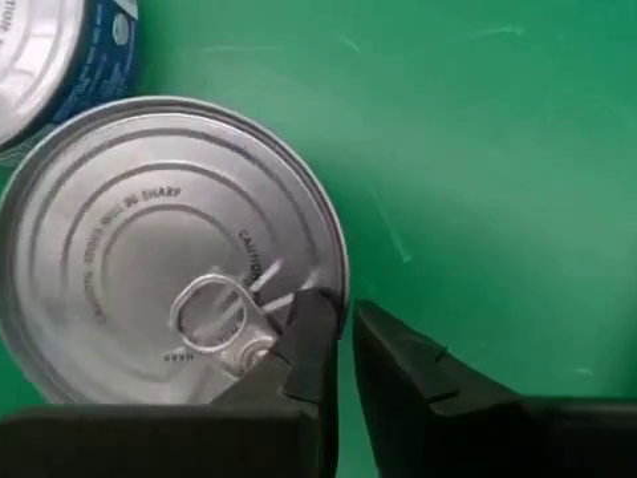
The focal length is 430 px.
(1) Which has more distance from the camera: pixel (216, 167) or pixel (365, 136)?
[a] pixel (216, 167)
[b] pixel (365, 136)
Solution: [b] pixel (365, 136)
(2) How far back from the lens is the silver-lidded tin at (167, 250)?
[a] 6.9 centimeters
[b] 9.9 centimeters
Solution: [b] 9.9 centimeters
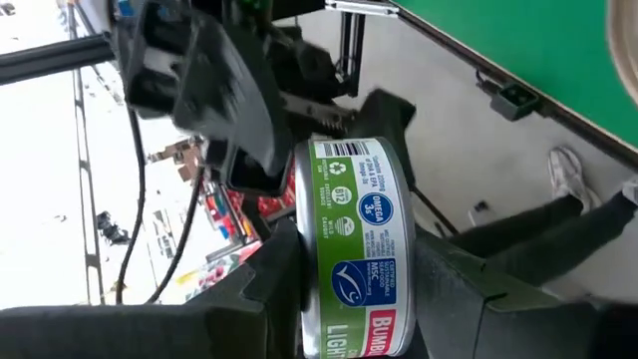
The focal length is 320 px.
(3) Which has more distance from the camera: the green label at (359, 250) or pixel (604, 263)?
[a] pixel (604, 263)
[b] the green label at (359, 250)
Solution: [a] pixel (604, 263)
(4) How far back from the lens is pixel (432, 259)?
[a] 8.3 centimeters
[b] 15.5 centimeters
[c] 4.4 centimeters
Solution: [a] 8.3 centimeters
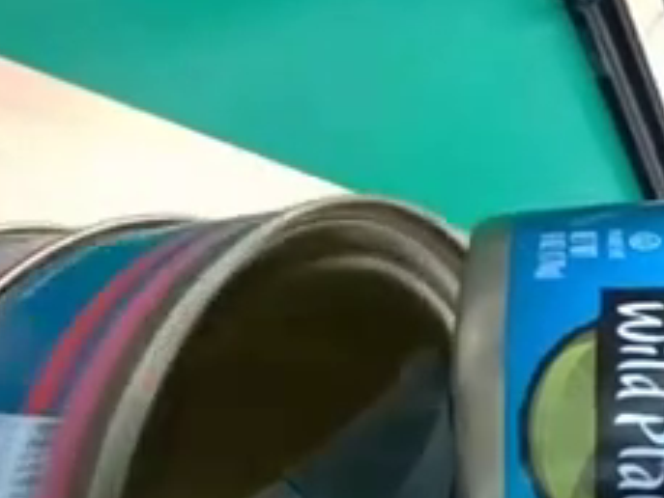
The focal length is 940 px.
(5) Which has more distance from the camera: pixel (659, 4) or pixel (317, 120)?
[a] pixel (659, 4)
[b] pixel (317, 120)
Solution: [a] pixel (659, 4)
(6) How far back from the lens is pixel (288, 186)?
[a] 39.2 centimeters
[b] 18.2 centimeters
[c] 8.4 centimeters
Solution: [a] 39.2 centimeters
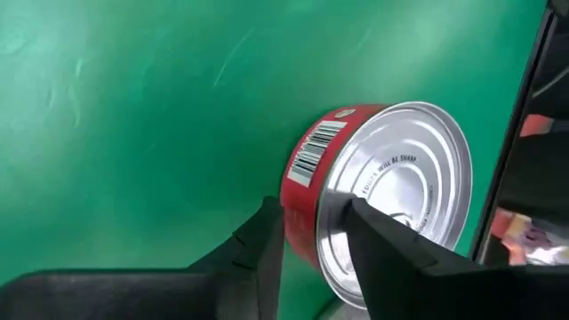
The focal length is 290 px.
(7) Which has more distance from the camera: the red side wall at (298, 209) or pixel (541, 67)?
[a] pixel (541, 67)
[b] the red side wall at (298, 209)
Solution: [a] pixel (541, 67)
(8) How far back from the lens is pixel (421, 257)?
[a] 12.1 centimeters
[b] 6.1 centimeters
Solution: [b] 6.1 centimeters
